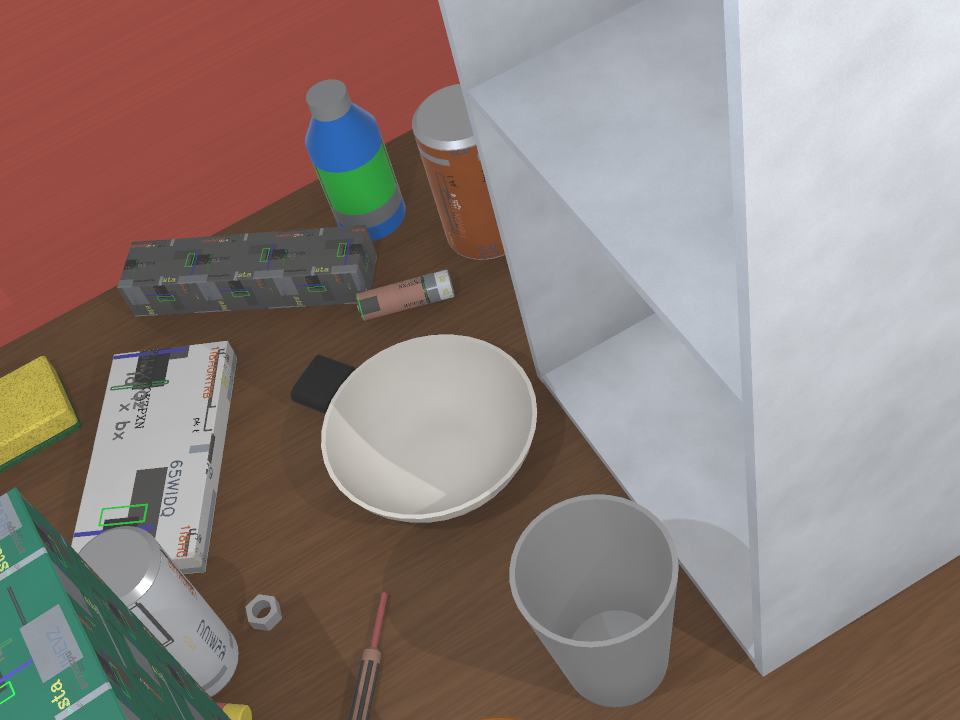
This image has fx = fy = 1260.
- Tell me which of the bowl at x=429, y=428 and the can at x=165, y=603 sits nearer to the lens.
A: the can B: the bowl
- A: the can
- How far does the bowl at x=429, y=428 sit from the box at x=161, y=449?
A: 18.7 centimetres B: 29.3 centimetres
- A: 18.7 centimetres
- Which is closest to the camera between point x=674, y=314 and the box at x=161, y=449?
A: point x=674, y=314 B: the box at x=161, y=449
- A: point x=674, y=314
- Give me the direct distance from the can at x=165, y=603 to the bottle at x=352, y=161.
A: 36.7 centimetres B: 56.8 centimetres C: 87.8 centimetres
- A: 36.7 centimetres
